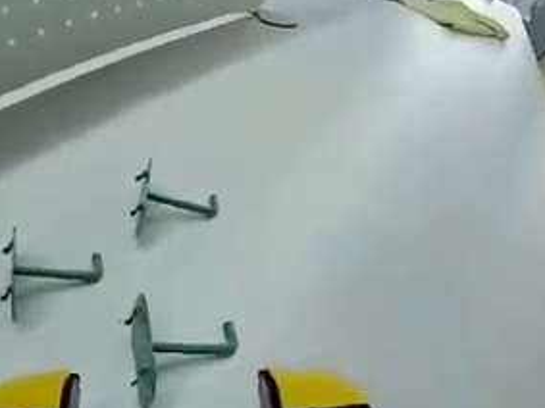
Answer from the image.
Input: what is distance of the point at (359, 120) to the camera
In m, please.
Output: Its depth is about 0.320 m.
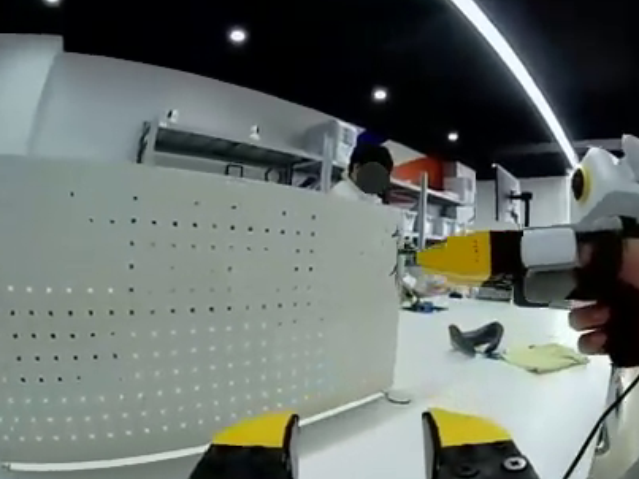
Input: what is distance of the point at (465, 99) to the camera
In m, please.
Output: Its depth is about 3.665 m.
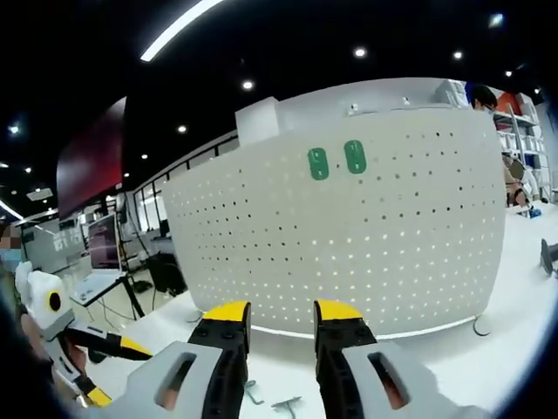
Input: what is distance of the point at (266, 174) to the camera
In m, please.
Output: Its depth is about 0.276 m.
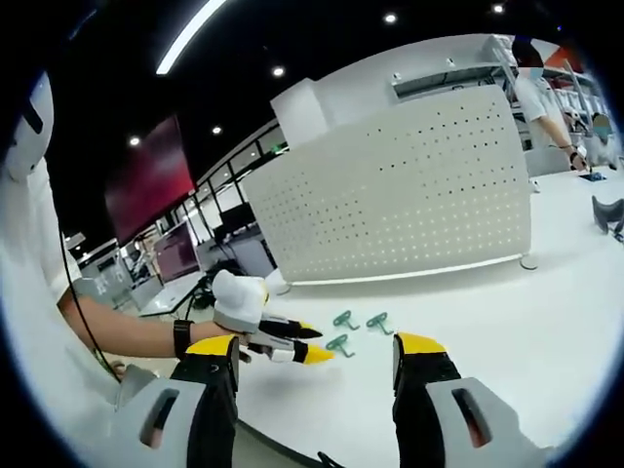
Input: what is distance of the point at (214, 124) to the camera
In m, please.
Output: Its depth is about 3.064 m.
